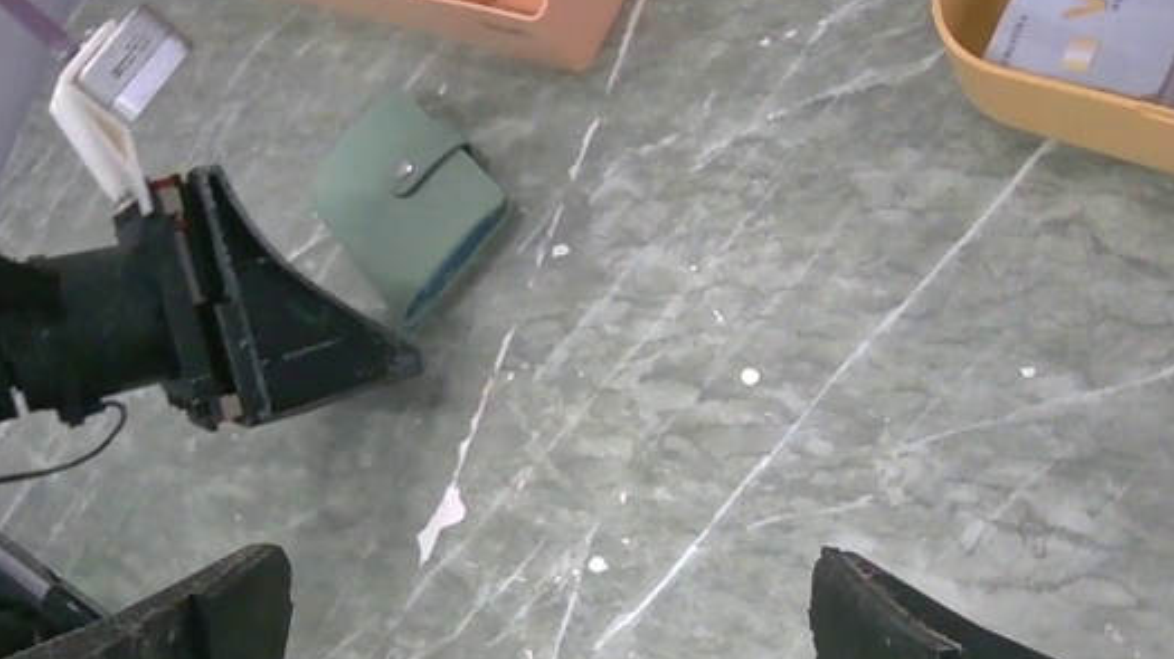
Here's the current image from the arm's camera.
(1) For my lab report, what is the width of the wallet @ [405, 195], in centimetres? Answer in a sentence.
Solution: The width of the wallet @ [405, 195] is 8.2 cm.
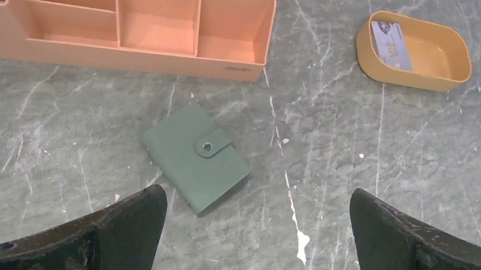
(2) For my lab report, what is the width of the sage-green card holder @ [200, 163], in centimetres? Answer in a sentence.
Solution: The width of the sage-green card holder @ [200, 163] is 10.5 cm.
